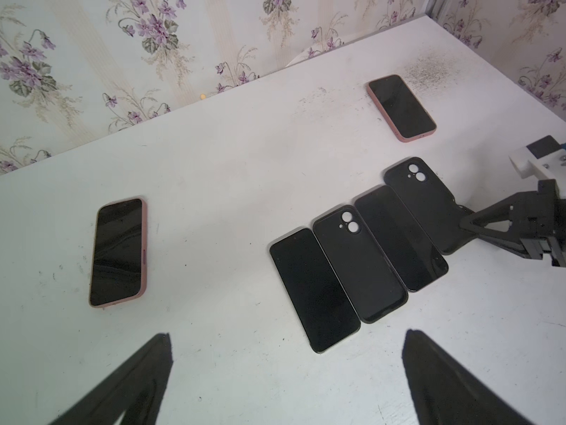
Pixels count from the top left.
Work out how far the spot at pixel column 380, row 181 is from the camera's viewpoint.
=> 397 millimeters
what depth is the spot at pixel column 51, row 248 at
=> 381 millimeters
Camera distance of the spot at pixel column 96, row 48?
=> 401 millimeters
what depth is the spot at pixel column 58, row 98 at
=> 423 millimeters
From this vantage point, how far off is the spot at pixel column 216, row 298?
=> 336 millimeters
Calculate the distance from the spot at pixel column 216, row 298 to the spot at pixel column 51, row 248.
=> 278 millimeters
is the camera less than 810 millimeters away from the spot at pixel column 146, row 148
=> yes
